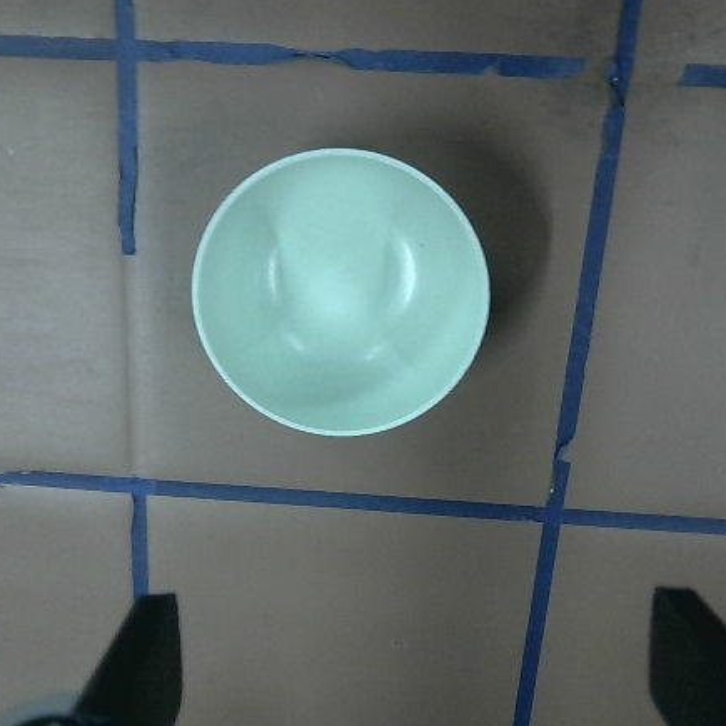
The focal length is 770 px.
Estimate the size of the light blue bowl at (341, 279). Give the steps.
True size: about 13.3 cm
Edge pixels: (236, 188), (443, 395)
Apparent size = sqrt((443 - 236)^2 + (395 - 188)^2) = 293 px
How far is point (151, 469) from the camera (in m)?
0.443
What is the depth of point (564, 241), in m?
0.389
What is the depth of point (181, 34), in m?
0.370
